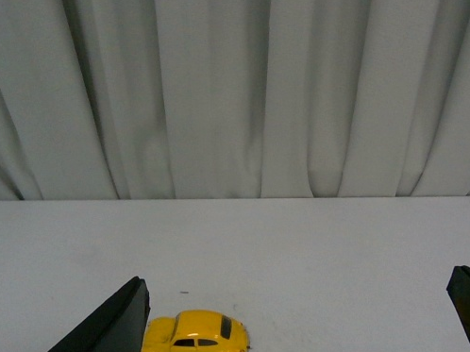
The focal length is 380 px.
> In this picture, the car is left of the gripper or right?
left
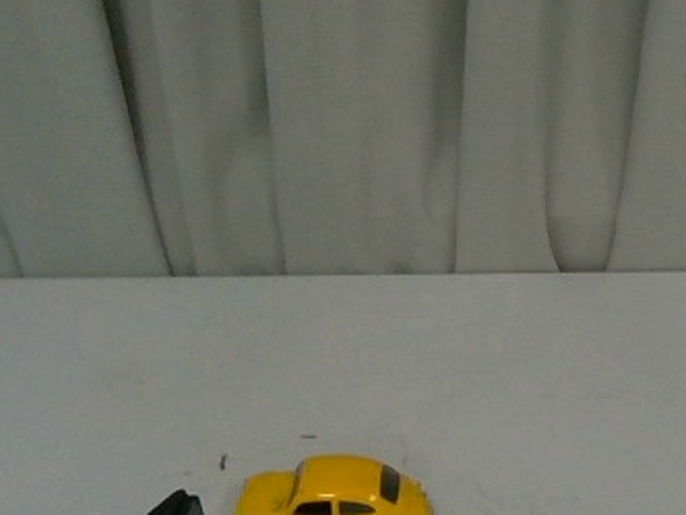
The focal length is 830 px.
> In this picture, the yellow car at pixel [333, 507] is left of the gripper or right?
left
